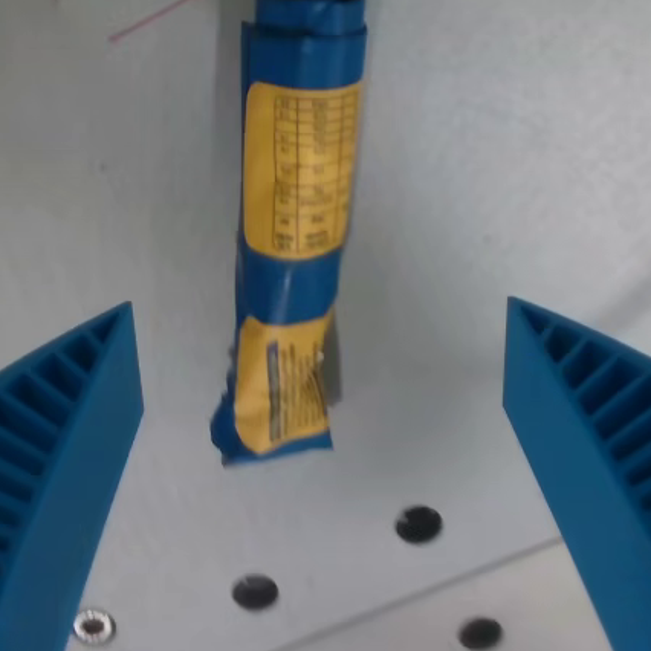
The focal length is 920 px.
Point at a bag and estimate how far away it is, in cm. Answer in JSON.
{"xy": [298, 213], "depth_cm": 26.1}
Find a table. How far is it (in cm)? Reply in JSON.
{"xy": [523, 136], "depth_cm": 29.1}
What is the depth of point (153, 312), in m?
0.313
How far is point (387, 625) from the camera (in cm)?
37.7
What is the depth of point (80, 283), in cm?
30.8
